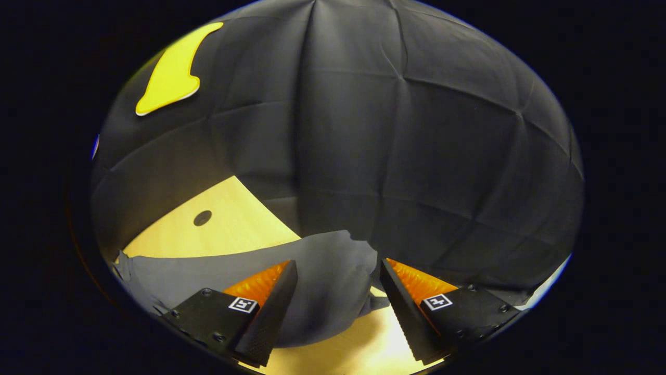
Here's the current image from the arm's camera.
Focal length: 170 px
**Determine the distance from the surface at [437, 180] to the surface at [325, 150]. A rough figure will do.**
33cm

**Estimate depth: the surface at [275, 102]. A rough figure will do.**
40cm

**From where this photo was taken, how far away is the surface at [440, 188]? A rough figure will do.**
40cm

**What is the distance between the camera and the surface at [456, 195]? A rough figure will do.**
38cm

**The surface at [325, 150] — depth? A rough figure will do.**
46cm

**Give me the depth of the surface at [277, 194]. A rough figure will do.**
56cm

